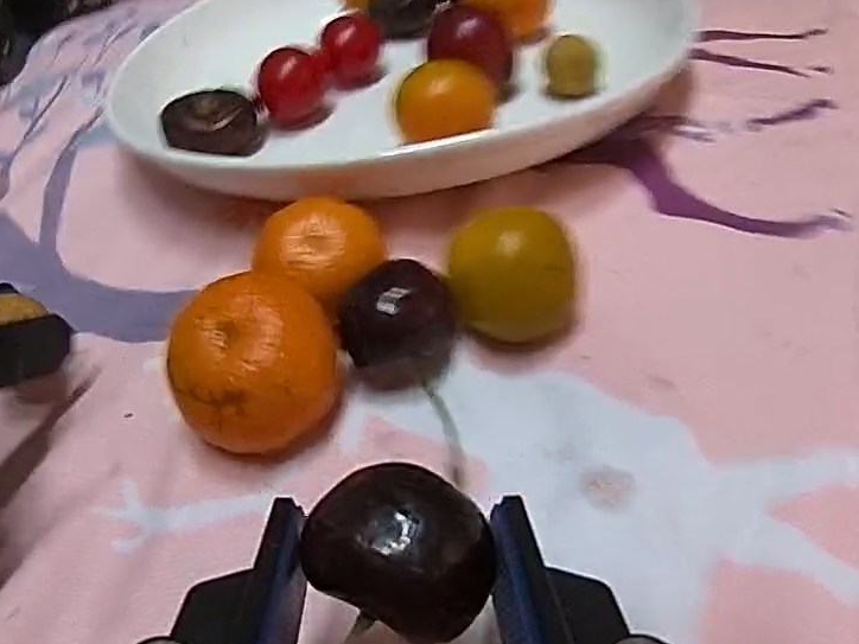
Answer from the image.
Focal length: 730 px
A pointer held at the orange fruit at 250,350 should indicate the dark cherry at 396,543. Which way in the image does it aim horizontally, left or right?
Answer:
Right.
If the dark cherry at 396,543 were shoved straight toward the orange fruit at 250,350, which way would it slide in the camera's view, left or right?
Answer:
Left.
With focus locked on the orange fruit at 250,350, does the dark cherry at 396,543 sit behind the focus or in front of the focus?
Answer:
In front of the focus.
